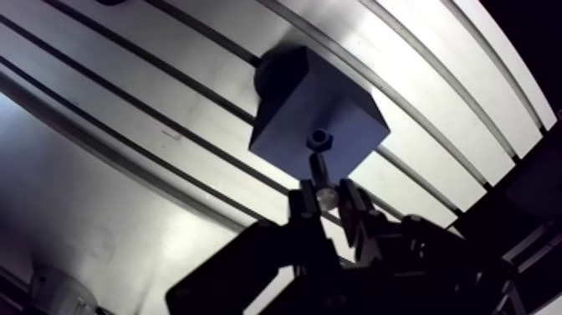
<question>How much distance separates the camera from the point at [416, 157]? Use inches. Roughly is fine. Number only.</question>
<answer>12</answer>
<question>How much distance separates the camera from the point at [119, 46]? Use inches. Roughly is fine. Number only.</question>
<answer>10</answer>
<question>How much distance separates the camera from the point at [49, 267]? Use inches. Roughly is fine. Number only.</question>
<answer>19</answer>
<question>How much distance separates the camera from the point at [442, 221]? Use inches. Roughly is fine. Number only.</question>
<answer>14</answer>
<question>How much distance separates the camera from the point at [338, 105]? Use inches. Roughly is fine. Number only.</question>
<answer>8</answer>
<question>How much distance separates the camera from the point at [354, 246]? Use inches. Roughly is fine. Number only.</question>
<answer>6</answer>
